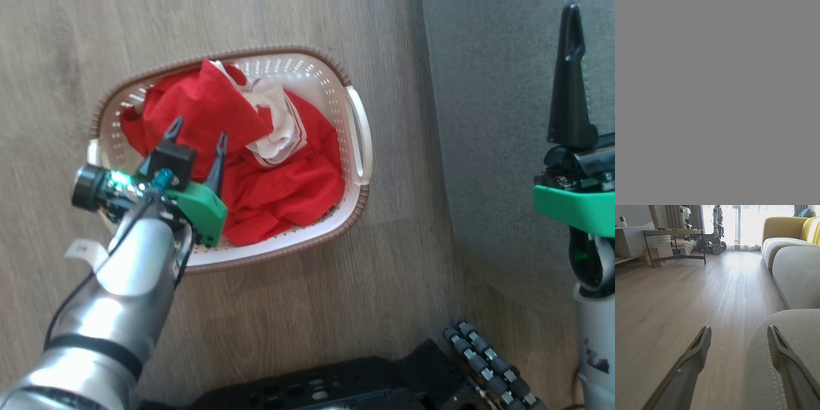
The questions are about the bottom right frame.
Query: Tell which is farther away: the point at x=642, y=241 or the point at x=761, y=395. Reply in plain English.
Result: The point at x=642, y=241 sits farther back.
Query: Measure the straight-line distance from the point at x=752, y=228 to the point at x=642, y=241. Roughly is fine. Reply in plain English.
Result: Approximately 2.5 metres.
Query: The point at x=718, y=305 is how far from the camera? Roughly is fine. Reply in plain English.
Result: Estimated at 1.1 metres.
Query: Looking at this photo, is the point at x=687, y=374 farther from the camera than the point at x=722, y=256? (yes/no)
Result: No
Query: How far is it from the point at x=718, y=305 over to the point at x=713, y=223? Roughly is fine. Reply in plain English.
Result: I'd say 2.6 metres.
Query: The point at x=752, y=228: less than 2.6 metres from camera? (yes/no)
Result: No
